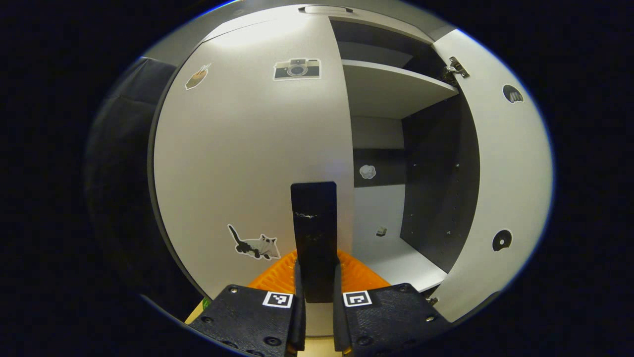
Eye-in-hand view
Tell me how far into the scene pixel (225,281) sits, measured from the camera. Give it in mm.
Its depth is about 140 mm.
Which one's nearer, pixel (256,142) or pixel (317,274)?
That's pixel (317,274).
How far into the scene is pixel (190,167), counting from the camera? Give it in mm.
It's 129 mm away.
Checking: how far is pixel (190,167) from pixel (225,281)? Give it in mm.
They're about 165 mm apart.
Tell me the distance from the viewpoint to pixel (284,223). Give it in mm.
Its depth is about 139 mm.
